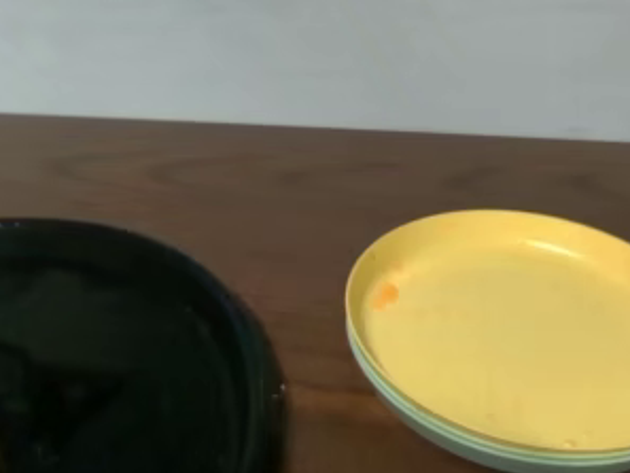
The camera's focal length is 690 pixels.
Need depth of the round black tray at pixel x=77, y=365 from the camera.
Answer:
I'd estimate 359 millimetres.
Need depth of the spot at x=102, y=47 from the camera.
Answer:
I'd estimate 614 millimetres.
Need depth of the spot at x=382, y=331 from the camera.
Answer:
I'd estimate 364 millimetres.
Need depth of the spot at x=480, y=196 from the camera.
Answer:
I'd estimate 516 millimetres.
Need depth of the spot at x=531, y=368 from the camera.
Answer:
I'd estimate 348 millimetres.
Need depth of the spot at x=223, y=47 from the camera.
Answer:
I'd estimate 596 millimetres.
